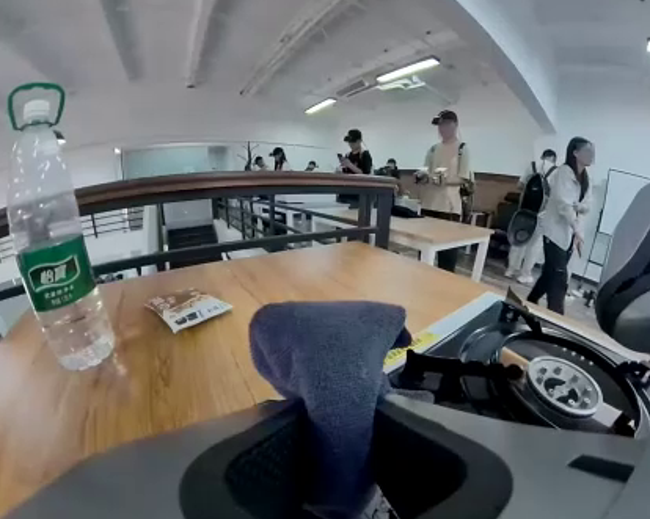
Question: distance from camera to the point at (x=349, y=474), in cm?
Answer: That's 6.8 centimetres.

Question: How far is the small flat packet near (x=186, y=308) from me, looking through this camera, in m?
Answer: Around 0.340 metres.

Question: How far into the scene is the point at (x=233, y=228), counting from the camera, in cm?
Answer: Estimated at 435.0 centimetres.

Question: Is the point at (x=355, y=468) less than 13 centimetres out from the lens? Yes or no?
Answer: yes

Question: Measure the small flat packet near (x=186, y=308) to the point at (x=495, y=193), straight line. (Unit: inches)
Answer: It's about 186.3 inches.

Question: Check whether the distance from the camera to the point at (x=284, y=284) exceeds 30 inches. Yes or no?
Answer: no

